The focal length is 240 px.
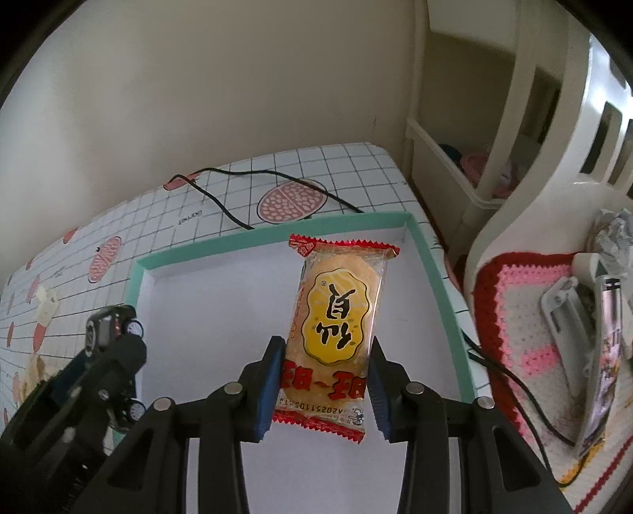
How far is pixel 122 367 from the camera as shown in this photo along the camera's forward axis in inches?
2.82

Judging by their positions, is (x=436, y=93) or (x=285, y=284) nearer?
(x=285, y=284)

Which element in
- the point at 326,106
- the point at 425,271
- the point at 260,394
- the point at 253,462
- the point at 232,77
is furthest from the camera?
the point at 326,106

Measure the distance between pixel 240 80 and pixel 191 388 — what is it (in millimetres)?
362

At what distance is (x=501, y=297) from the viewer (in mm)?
141

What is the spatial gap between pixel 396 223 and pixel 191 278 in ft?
0.54

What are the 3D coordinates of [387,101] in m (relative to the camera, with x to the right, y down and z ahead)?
(0.103, -0.250, 0.289)

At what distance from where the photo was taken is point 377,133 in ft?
1.10

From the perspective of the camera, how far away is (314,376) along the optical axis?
8.9 centimetres

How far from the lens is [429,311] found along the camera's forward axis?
147 millimetres

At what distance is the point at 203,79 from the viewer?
0.23 m

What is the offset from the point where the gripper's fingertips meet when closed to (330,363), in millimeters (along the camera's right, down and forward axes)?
(3, 0, -41)

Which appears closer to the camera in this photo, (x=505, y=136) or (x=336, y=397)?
(x=336, y=397)

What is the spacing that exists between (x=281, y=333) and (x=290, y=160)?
19.4 cm

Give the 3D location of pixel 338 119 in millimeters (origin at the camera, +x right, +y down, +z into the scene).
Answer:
(29, -226, 317)

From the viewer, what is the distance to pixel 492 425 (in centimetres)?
4.7

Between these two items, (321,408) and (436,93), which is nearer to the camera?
(321,408)

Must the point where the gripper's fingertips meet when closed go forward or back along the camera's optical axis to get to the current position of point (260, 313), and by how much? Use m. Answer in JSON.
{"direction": "forward", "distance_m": 0.028}

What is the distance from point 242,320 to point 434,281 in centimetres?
13.1

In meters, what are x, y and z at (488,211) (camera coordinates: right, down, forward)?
(0.168, -0.057, 0.194)

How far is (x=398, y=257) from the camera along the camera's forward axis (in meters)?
0.17

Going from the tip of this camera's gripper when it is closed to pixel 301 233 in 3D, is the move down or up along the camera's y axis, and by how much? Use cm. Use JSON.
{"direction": "up", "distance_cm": 6.2}

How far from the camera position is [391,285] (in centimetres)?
16.0

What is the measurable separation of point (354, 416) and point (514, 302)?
0.15m

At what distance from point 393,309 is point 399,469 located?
0.10 m

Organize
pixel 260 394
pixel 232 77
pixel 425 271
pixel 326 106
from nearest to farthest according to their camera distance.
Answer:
1. pixel 260 394
2. pixel 425 271
3. pixel 232 77
4. pixel 326 106

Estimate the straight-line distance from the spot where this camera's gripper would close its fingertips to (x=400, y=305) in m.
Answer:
0.06
